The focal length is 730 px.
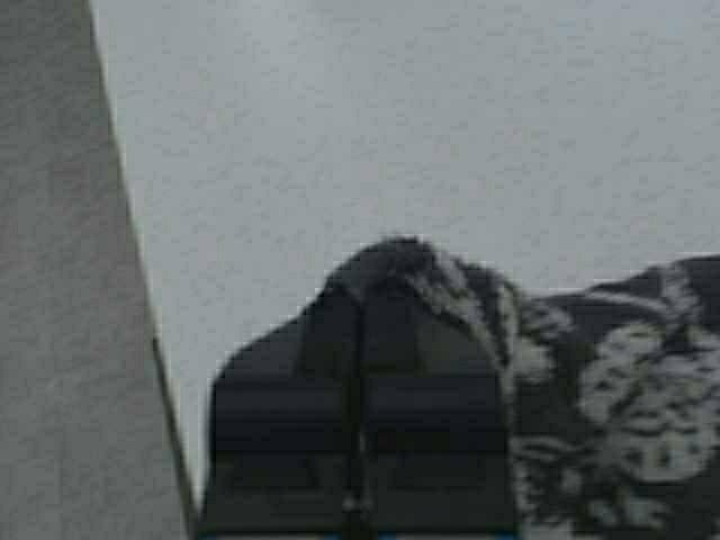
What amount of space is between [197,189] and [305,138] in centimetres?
6.6

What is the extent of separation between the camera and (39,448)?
134.1 centimetres

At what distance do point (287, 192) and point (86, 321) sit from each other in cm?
131.4

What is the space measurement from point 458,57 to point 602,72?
0.086m

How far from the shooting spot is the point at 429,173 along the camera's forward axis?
0.365m

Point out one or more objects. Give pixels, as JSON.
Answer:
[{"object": "cloth", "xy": [609, 405]}]

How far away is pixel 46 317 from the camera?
5.148 feet

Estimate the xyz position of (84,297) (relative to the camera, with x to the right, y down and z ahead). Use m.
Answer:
(-0.663, 0.107, 1.587)

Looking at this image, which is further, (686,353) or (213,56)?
(213,56)

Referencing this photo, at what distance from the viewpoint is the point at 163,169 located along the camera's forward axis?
16.37 inches

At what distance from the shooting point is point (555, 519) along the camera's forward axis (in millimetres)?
227

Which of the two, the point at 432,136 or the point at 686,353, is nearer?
the point at 686,353

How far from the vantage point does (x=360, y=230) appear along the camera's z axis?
34.6 centimetres

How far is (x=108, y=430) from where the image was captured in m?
1.338

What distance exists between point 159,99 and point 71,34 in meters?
2.329

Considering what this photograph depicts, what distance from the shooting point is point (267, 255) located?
346 millimetres

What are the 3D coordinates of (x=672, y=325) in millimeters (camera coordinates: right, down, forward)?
(103, 28, 258)
